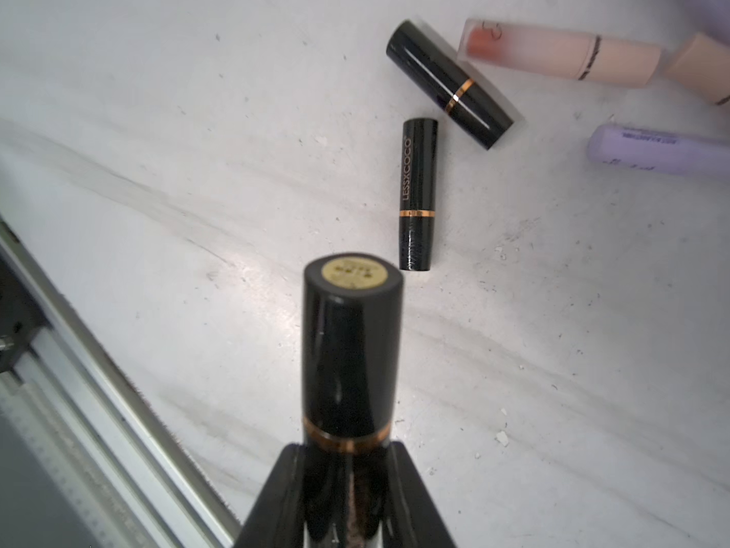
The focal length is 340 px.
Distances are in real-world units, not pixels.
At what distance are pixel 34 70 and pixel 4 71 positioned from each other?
3.2 centimetres

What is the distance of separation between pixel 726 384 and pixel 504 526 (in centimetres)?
14.0

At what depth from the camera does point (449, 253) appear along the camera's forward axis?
0.208 meters

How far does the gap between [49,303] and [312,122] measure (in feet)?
0.844

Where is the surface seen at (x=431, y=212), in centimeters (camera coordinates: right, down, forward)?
(3.6, -3.2, 19.5)

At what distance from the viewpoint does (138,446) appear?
268mm

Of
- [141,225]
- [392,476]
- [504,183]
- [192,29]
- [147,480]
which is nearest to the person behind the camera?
[392,476]

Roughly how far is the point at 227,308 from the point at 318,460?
188mm

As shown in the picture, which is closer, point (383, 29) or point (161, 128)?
point (383, 29)

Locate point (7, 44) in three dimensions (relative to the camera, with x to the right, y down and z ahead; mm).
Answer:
(-283, -169, 248)

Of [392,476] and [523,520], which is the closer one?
[392,476]

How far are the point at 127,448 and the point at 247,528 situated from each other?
27.7 centimetres

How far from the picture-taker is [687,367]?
0.195 metres

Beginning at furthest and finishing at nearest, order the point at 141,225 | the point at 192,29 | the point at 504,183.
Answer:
the point at 141,225
the point at 192,29
the point at 504,183

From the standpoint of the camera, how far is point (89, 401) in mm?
270

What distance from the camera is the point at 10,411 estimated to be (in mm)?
285

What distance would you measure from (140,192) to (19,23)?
6.42 inches

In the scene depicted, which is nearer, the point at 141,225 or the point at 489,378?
the point at 489,378

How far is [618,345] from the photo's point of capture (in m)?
0.200

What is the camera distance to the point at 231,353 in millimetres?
242

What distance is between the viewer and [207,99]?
0.224 metres

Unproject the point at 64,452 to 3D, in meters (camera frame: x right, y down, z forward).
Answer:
(-0.257, 0.142, 0.279)

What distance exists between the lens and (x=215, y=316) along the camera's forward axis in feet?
0.789
